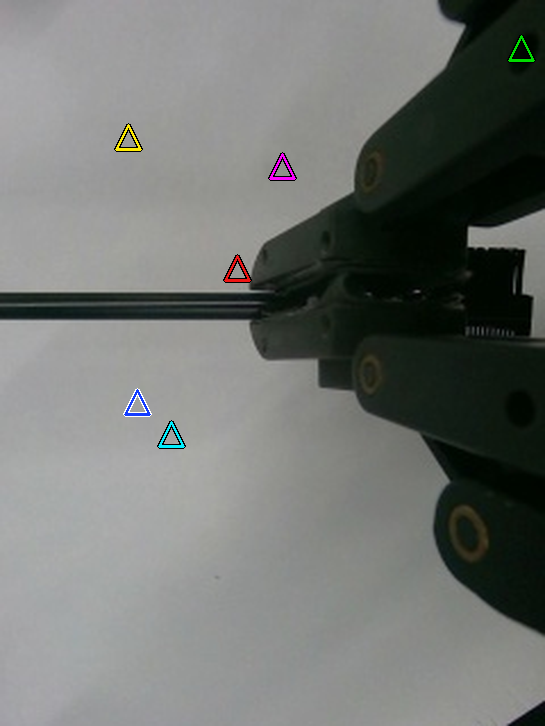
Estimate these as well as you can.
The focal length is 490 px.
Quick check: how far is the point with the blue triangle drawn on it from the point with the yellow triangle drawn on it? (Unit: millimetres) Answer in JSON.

{"estimate_mm": 92}

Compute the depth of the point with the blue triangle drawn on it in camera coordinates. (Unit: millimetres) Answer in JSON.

{"estimate_mm": 172}

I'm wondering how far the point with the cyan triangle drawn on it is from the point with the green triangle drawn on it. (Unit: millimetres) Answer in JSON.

{"estimate_mm": 149}

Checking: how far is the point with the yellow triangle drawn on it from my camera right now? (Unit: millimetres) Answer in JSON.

{"estimate_mm": 168}

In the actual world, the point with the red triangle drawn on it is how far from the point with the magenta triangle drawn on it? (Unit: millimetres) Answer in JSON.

{"estimate_mm": 37}

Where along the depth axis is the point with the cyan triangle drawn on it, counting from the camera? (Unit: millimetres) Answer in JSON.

{"estimate_mm": 172}

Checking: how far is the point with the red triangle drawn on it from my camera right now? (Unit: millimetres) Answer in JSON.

{"estimate_mm": 166}

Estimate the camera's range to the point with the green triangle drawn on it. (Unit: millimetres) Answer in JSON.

{"estimate_mm": 47}

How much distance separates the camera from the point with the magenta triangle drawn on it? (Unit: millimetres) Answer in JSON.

{"estimate_mm": 163}

